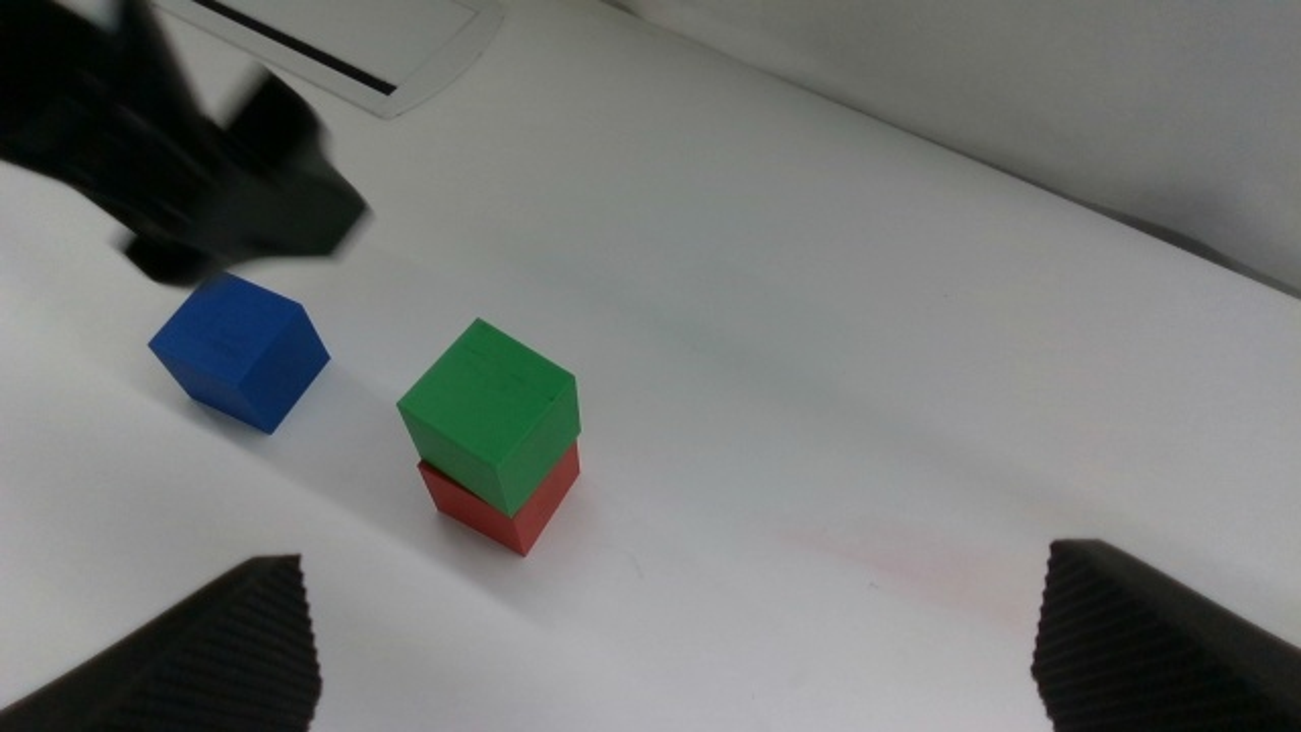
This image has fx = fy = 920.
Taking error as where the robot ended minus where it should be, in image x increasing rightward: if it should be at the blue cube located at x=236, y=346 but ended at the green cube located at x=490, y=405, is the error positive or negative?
positive
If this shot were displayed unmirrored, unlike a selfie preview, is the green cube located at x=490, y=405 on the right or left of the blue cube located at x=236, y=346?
right
